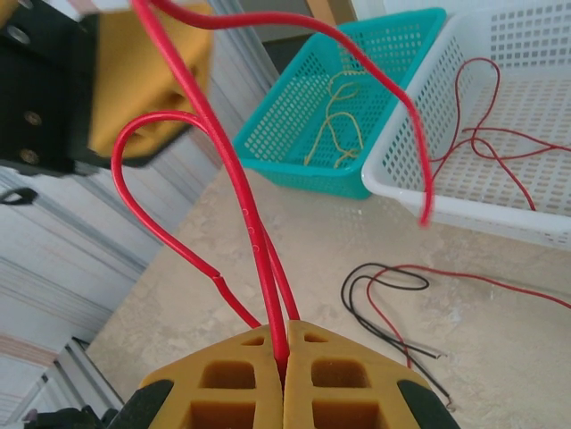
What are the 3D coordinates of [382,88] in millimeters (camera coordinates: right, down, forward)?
(187, -232, 661)

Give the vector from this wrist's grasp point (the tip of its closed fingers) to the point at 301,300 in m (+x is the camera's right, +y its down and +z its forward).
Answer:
(0.023, 0.086, 0.386)

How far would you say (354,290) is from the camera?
0.45m

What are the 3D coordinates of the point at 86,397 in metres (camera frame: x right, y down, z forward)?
(-0.318, 0.299, 0.565)

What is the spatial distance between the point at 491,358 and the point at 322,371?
0.35m

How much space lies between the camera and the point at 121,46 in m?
0.13

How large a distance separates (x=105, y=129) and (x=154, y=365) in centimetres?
50.3

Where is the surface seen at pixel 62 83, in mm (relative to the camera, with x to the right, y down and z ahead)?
(-91, -53, 143)

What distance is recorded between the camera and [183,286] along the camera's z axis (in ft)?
2.00

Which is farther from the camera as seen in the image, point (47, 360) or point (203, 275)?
point (47, 360)

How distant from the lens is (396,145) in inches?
17.43

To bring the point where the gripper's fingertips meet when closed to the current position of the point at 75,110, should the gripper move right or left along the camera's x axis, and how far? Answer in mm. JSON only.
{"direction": "left", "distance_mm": 86}

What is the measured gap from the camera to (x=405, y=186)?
1.504 ft

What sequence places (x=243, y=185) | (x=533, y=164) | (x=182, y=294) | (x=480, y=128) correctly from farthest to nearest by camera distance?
(x=182, y=294) > (x=480, y=128) > (x=533, y=164) > (x=243, y=185)

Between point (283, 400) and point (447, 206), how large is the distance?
1.055 feet

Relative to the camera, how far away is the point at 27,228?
1.937 feet

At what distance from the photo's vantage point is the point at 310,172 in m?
0.46

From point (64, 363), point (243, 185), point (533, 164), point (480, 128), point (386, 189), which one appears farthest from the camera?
point (64, 363)

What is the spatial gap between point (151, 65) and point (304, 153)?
1.785ft

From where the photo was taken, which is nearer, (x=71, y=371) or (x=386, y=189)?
(x=386, y=189)

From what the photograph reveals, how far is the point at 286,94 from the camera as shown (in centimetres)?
65.9

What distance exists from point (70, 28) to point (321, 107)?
60.0 centimetres

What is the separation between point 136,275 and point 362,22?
0.67m

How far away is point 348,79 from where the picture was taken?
0.71 m

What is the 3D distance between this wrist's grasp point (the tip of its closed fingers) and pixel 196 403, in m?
0.04

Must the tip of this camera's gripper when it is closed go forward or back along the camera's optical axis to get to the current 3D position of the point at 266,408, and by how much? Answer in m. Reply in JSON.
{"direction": "back", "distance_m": 0.037}

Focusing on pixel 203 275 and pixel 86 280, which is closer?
pixel 203 275
